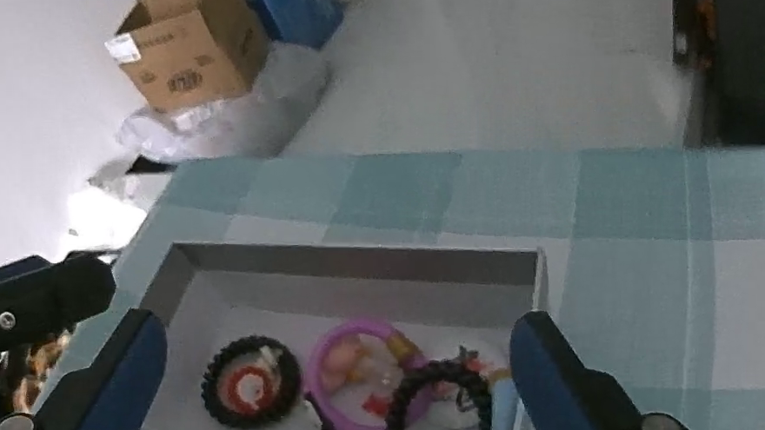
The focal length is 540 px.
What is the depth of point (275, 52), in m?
1.19
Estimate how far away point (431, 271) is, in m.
0.21
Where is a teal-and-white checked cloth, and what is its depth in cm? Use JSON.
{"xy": [695, 281], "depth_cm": 20.2}
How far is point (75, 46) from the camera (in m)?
1.03
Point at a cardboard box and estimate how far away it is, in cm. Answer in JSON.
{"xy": [193, 42], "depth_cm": 100.1}
